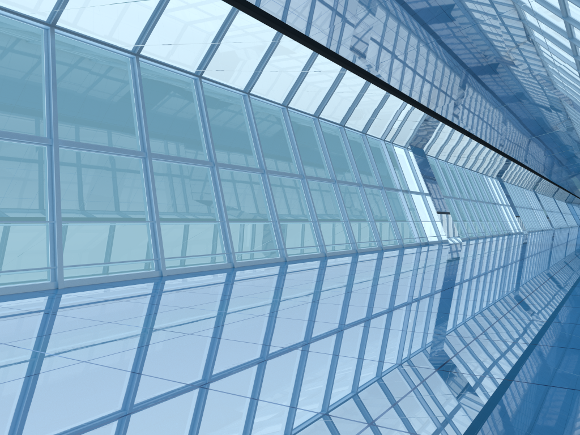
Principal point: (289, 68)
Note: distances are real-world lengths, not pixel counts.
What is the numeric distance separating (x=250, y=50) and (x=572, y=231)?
4437cm

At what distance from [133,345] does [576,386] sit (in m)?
2.86

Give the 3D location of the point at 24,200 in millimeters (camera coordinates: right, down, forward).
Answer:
(-29960, 14953, 54027)

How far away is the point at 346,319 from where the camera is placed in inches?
174

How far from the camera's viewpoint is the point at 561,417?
213cm

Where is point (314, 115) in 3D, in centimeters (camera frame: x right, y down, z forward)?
(85, 162, 1646)

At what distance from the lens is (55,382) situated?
2708 mm

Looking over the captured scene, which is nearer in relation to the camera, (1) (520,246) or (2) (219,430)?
(2) (219,430)

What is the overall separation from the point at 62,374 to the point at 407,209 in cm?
1915

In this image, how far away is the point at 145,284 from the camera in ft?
24.3

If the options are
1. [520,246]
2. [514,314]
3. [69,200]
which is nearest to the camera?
[514,314]

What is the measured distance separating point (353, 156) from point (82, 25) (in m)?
12.0

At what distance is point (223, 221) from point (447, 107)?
6168mm

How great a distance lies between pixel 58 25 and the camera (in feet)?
29.1

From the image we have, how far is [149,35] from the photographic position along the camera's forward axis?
340 inches

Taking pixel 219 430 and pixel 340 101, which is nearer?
pixel 219 430

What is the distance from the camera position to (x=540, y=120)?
15.4 metres

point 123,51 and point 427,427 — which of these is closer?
point 427,427

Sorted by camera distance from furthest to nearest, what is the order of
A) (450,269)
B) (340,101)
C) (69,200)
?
1. (69,200)
2. (340,101)
3. (450,269)

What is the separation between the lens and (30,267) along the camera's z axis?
5161 cm

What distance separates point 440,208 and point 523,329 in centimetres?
1812

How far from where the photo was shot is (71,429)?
6.80 ft

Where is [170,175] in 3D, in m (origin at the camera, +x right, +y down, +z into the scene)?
(-12.30, 11.12, 49.48)
